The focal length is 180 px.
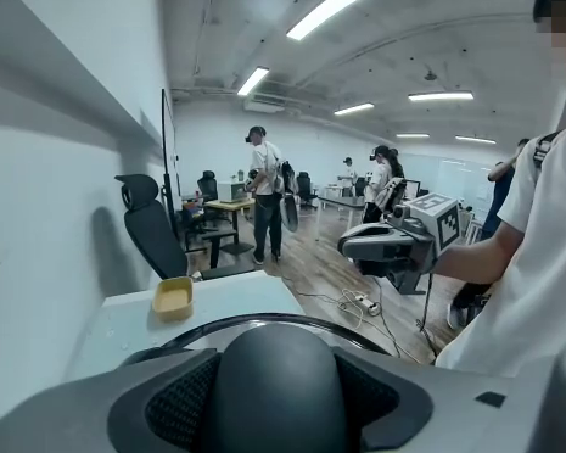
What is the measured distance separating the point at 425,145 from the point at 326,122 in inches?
124.17

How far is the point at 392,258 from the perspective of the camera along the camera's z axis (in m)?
0.244

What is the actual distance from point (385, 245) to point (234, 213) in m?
2.526

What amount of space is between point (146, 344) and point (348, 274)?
2.193 metres

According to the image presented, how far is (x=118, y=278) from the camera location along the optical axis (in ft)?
2.330

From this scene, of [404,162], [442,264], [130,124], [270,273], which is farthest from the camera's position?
[404,162]

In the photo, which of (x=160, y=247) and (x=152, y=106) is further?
(x=152, y=106)

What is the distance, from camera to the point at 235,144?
4716mm

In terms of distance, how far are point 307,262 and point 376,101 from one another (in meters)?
5.028

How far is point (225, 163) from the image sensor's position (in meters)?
4.674

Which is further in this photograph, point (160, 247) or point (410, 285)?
point (160, 247)

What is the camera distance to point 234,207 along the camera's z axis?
2.218m

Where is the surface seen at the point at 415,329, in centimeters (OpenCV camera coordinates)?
(120.2, 85.5, 128.6)

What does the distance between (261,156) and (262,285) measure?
65.05 inches

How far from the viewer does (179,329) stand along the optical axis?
15.04 inches

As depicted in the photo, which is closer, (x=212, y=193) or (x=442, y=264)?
(x=442, y=264)

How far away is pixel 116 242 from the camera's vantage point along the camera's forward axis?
768mm

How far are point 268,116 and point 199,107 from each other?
184.6 centimetres

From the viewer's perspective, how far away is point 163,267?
0.746 metres

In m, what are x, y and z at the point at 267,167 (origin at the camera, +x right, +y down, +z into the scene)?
(-0.164, -0.637, 1.977)

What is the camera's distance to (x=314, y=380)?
0.062 m

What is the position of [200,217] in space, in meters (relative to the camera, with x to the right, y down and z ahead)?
(-1.380, -0.183, 2.944)

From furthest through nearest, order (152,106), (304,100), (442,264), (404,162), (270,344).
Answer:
(404,162)
(304,100)
(152,106)
(442,264)
(270,344)
